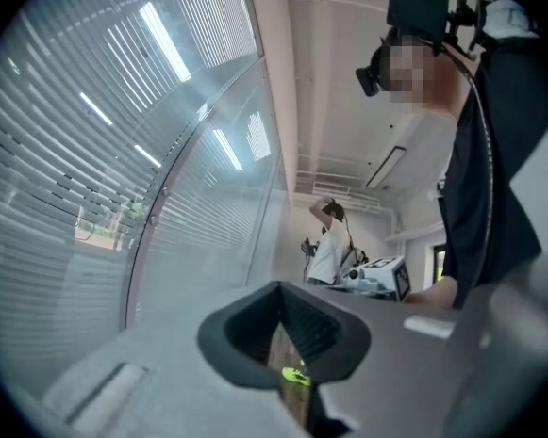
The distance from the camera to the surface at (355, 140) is 94.8 in.
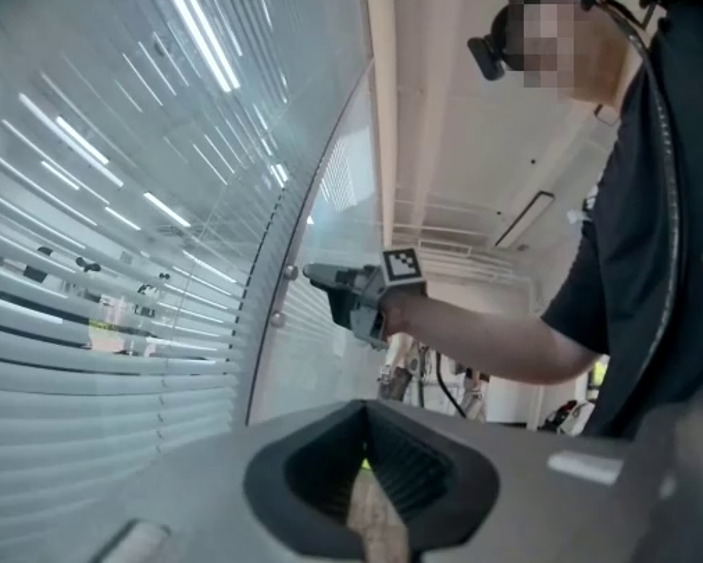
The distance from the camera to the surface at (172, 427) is 7.2 in.
